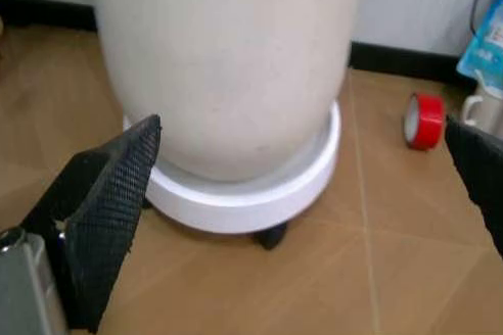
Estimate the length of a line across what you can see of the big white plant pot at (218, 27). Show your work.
Actual size: about 33.9 cm
Edge pixels: (98, 27), (353, 27)
Size in the image = 353 - 98 = 255 px
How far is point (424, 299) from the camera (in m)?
0.515
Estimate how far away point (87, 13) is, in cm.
96.7
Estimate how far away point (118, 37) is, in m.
0.416
